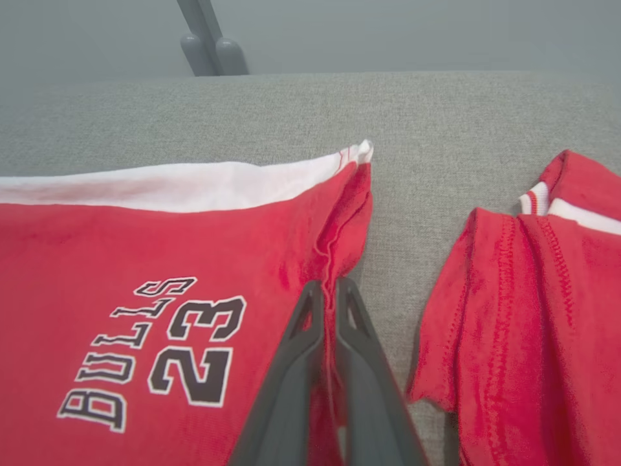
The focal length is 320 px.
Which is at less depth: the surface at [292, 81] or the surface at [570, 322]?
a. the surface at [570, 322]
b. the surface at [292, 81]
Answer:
a
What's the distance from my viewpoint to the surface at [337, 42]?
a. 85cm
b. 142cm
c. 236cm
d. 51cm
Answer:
d
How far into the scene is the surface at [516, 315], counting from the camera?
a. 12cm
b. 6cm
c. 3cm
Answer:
a
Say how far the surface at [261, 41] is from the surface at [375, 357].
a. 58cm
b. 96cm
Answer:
a
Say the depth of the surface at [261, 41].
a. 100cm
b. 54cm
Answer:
b
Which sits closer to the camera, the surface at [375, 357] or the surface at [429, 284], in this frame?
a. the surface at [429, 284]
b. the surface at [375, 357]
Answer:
b
